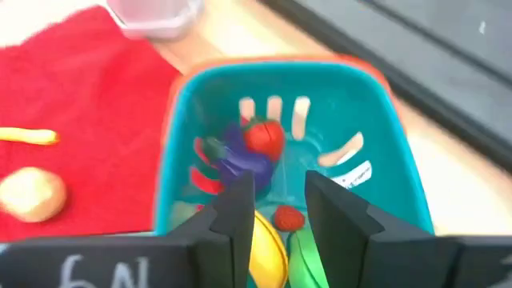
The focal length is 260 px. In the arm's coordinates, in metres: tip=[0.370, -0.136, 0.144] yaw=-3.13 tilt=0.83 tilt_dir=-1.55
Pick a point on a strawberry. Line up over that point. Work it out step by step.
Strawberry: pixel (265, 138)
Going straight down, the gripper lands at: (269, 229)
Gap right in the image ≈ -0.003 m
Gap up in the image ≈ 0.076 m
Image right, in the arm's axes = (cos(yaw), sin(yaw)) = (cos(-3.13), sin(-3.13)) = (-1.000, -0.012)
Image up, in the arm's axes = (-sin(yaw), cos(yaw)) = (0.012, -1.000)
Move = gap right * image right + gap up * image up = -0.003 * (-1.000, -0.012) + 0.076 * (0.012, -1.000) = (0.004, -0.076) m
New position = tip + move = (0.370, -0.136) + (0.004, -0.076) = (0.374, -0.212) m
Length of the move = sqrt(0.004^2 + (-0.076)^2) = 0.076 m
Lined up before moving (within 0.02 m)? 0.076 >= 0.02, so no
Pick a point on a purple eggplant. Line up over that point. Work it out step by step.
Purple eggplant: pixel (240, 160)
Going straight down, the gripper lands at: (269, 229)
Gap right in the image ≈ -0.025 m
Gap up in the image ≈ 0.057 m
Image right, in the arm's axes = (cos(yaw), sin(yaw)) = (cos(-3.13), sin(-3.13)) = (-1.000, -0.012)
Image up, in the arm's axes = (-sin(yaw), cos(yaw)) = (0.012, -1.000)
Move = gap right * image right + gap up * image up = -0.025 * (-1.000, -0.012) + 0.057 * (0.012, -1.000) = (0.026, -0.057) m
New position = tip + move = (0.370, -0.136) + (0.026, -0.057) = (0.396, -0.193) m
Length of the move = sqrt(0.026^2 + (-0.057)^2) = 0.063 m
Lined up before moving (within 0.02 m)? 0.063 >= 0.02, so no
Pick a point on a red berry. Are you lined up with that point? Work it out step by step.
Red berry: pixel (288, 216)
Going straight down, the gripper lands at: (269, 229)
Gap right in the image ≈ 0.018 m
Gap up in the image ≈ 0.012 m
Image right, in the arm's axes = (cos(yaw), sin(yaw)) = (cos(-3.13), sin(-3.13)) = (-1.000, -0.012)
Image up, in the arm's axes = (-sin(yaw), cos(yaw)) = (0.012, -1.000)
Move = gap right * image right + gap up * image up = 0.018 * (-1.000, -0.012) + 0.012 * (0.012, -1.000) = (-0.018, -0.012) m
New position = tip + move = (0.370, -0.136) + (-0.018, -0.012) = (0.352, -0.148) m
Length of the move = sqrt((-0.018)^2 + (-0.012)^2) = 0.022 m
Lined up (within 0.02 m)? 0.022 >= 0.02, so no
